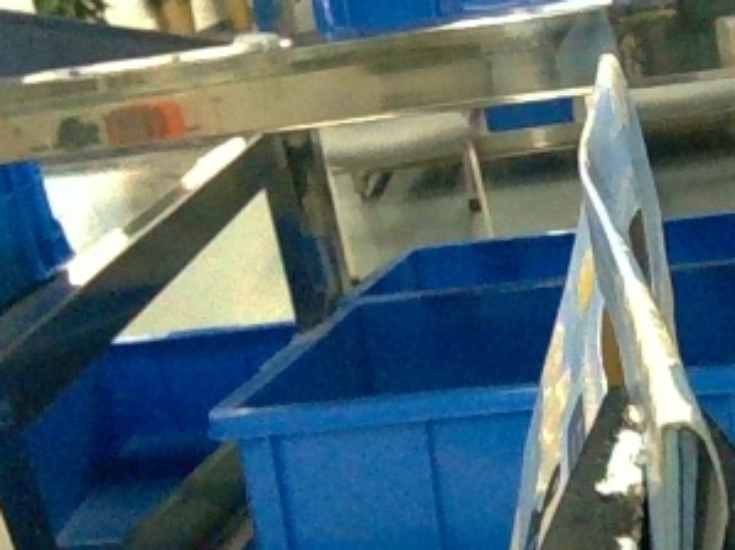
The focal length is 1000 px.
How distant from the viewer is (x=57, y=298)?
0.83 meters

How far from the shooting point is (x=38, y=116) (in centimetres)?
52.8

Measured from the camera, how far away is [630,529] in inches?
2.89

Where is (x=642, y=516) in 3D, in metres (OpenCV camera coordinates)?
(0.021, 0.019, 0.077)

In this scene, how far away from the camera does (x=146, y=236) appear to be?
37.34 inches

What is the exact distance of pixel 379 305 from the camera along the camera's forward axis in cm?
98.4

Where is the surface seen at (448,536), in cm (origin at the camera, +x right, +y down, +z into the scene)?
(5.3, 16.5, 64.4)

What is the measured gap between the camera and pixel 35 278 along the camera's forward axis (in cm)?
89.6

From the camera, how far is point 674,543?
2.91 inches

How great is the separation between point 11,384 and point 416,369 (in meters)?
0.37

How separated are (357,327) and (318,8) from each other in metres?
0.32

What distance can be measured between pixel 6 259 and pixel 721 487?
2.798 ft

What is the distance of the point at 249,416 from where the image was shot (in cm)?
65.2

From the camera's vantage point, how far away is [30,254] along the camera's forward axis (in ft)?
2.95

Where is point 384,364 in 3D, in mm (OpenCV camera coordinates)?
(20, 85, 982)
